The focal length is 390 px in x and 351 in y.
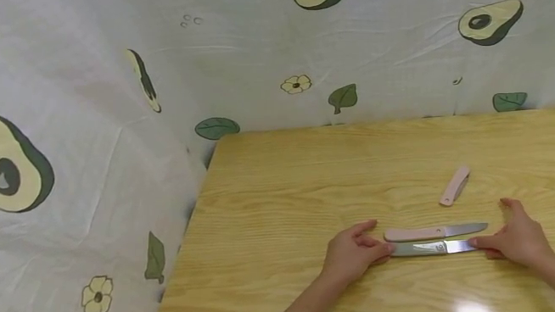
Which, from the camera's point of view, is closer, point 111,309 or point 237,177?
point 111,309

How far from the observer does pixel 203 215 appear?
780 millimetres

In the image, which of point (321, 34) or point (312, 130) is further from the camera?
point (312, 130)

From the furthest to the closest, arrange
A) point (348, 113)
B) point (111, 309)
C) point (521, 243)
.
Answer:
point (348, 113) > point (111, 309) > point (521, 243)

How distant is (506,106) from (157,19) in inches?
25.65

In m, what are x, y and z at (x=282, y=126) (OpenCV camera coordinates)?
(0.012, -0.071, 0.867)

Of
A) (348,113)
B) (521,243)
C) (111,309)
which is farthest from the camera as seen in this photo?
(348,113)

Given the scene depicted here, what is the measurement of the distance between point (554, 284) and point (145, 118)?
62.4 centimetres

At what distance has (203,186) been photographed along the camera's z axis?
826 mm

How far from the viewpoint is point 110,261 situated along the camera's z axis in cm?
57.7

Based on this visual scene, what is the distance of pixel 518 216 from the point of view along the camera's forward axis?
0.525m

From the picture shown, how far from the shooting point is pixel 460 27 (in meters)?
0.563

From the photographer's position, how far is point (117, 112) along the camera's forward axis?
599mm

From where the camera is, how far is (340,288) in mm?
540

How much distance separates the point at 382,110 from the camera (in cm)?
77.3

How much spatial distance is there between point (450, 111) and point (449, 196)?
22.7 centimetres

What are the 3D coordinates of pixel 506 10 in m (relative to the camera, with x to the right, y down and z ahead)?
(0.331, -0.237, 0.496)

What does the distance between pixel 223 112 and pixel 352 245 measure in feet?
1.378

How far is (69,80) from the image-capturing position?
0.515 meters

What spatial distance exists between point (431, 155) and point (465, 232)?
0.178m

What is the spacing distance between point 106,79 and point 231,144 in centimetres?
34.1

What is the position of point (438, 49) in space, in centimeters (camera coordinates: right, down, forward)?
(26.9, -20.0, 60.6)
